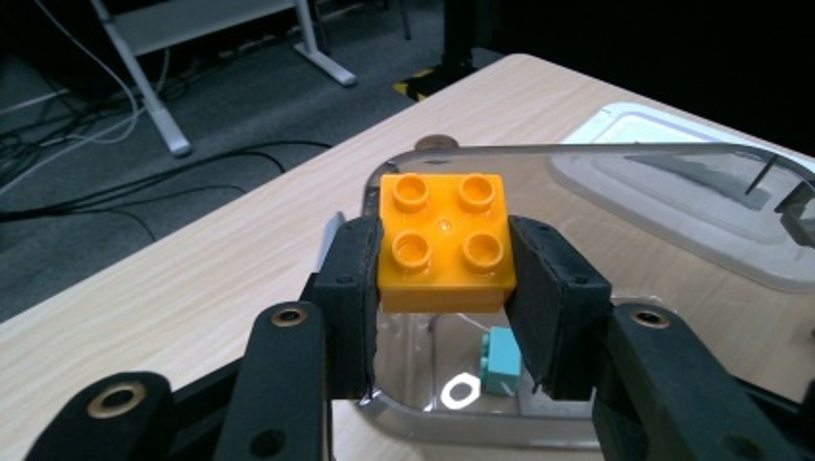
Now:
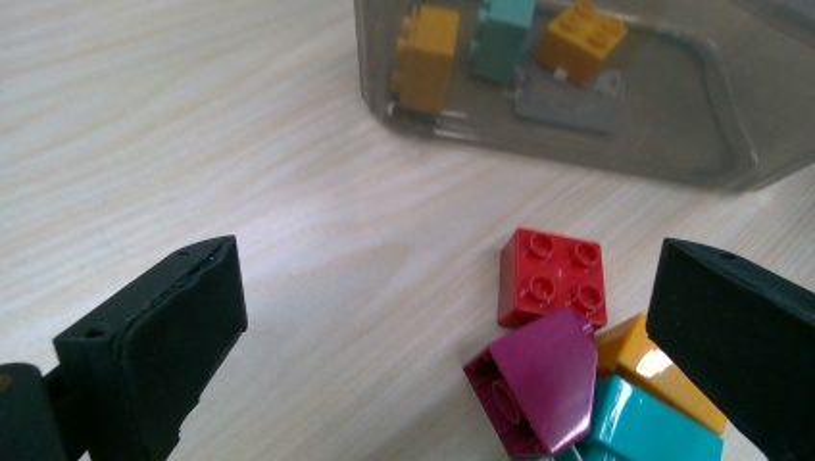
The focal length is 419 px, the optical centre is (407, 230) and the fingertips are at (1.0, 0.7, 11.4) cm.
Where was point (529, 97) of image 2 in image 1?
[529, 403]
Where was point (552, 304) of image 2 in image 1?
out of view
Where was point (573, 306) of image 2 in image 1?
out of view
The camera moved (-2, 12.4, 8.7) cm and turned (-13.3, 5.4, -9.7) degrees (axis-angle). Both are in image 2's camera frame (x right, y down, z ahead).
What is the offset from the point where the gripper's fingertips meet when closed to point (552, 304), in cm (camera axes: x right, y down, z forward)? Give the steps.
Match in image 1: out of view, so can't triangulate
Depth ≈ 13.9 cm
Right of the camera = (x - centre x) × depth / focal length = (552 - 407) × 13.9 / 419 = 4.8 cm
Down from the camera = (y - centre y) × depth / focal length = (304 - 230) × 13.9 / 419 = 2.5 cm
From the fingertips = (right, down, depth) - fingertips = (4.8, 2.5, 13.9) - (1.0, 0.7, 11.4) = (3.8, 1.8, 2.5) cm
If I closed now, would that point be between the fingertips? no
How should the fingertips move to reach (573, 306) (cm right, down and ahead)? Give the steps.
Match in image 1: out of view, so can't triangulate
Depth ≈ 13.9 cm
Right of the camera = (x - centre x) × depth / focal length = (573 - 407) × 13.9 / 419 = 5.5 cm
Down from the camera = (y - centre y) × depth / focal length = (306 - 230) × 13.9 / 419 = 2.5 cm
From the fingertips = (right, down, depth) - fingertips = (5.5, 2.5, 13.9) - (1.0, 0.7, 11.4) = (4.5, 1.8, 2.5) cm
If I closed now, would that point be between the fingertips? no
